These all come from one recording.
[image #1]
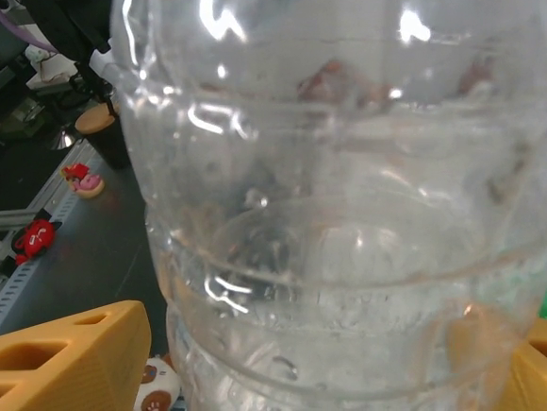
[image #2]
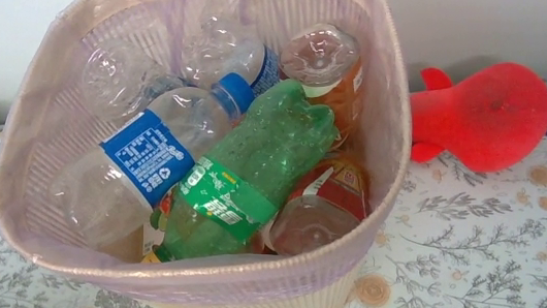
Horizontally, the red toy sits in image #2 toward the right.
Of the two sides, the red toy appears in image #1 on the left.
